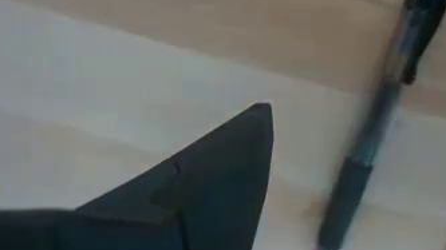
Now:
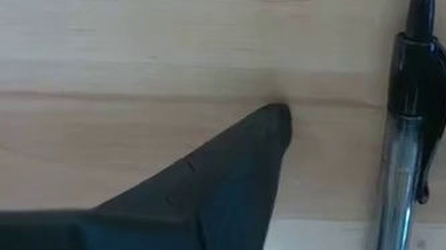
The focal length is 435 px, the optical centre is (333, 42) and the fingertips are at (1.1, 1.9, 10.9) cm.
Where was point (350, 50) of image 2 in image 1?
out of view
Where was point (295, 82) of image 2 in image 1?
out of view
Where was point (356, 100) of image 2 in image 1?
out of view
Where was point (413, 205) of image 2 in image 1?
[402, 85]
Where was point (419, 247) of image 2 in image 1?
[399, 125]
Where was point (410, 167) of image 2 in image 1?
[407, 50]
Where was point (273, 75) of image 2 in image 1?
out of view
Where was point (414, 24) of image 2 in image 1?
out of view
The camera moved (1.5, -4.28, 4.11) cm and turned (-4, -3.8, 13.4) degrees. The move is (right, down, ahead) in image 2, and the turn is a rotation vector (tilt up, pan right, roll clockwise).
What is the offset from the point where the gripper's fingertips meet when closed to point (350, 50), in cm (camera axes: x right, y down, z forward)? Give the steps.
Match in image 1: out of view, so can't triangulate
Estimated depth ≈ 9.9 cm
Right of the camera = (x - centre x) · depth / focal length = (350 - 333) · 9.9 / 435 = 0.4 cm
Down from the camera = (y - centre y) · depth / focal length = (50 - 42) · 9.9 / 435 = 0.2 cm
From the fingertips = (right, down, depth) - fingertips = (0.4, 0.2, 9.9) - (1.1, 1.9, 10.9) = (-0.7, -1.7, -1.0) cm
If I closed now, would that point be between the fingertips? no
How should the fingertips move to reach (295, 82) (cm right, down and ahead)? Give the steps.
Match in image 1: out of view, so can't triangulate
Estimated depth ≈ 10.1 cm
Right of the camera = (x - centre x) · depth / focal length = (295 - 333) · 10.1 / 435 = -0.9 cm
Down from the camera = (y - centre y) · depth / focal length = (82 - 42) · 10.1 / 435 = 0.9 cm
From the fingertips = (right, down, depth) - fingertips = (-0.9, 0.9, 10.1) - (1.1, 1.9, 10.9) = (-2.0, -1.0, -0.8) cm
If I closed now, would that point be between the fingertips? maybe
